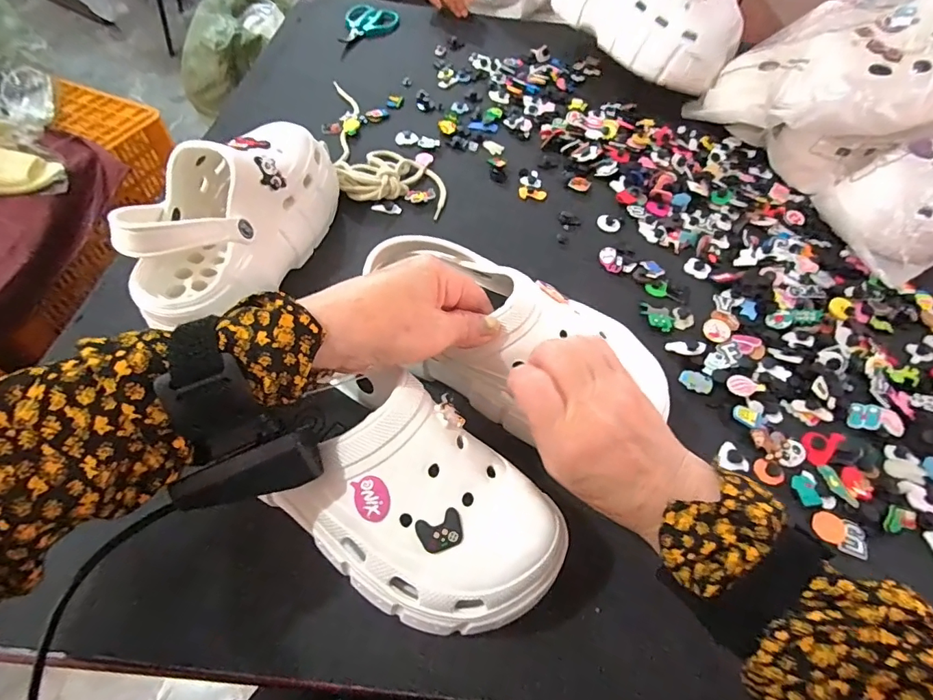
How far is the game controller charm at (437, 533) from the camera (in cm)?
26.3
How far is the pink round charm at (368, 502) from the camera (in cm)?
26.7
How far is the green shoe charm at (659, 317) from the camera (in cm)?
46.3
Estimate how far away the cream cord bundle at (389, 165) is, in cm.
59.3
